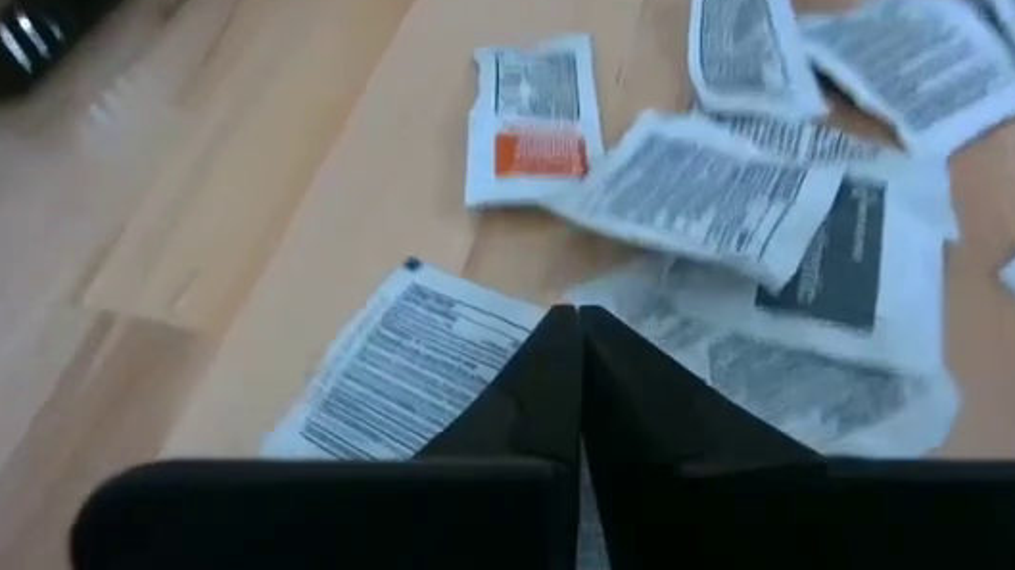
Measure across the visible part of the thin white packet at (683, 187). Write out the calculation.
Actual span ≈ 4.5 cm
Edge pixels: (606, 160), (814, 233)
Apparent span = sqrt((814 - 606)^2 + (233 - 160)^2) = 220 px
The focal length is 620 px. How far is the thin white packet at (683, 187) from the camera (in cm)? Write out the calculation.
Depth = focal length * actual span / apparent span = 620 * 4.5 / 220 = 12.7 cm
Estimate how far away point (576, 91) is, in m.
0.16
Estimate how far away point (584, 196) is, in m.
0.13
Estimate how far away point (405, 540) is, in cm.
3.6
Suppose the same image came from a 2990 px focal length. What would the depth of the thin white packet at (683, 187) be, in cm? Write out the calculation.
Depth = focal length * actual span / apparent span = 2990 * 4.5 / 220 = 61.2 cm
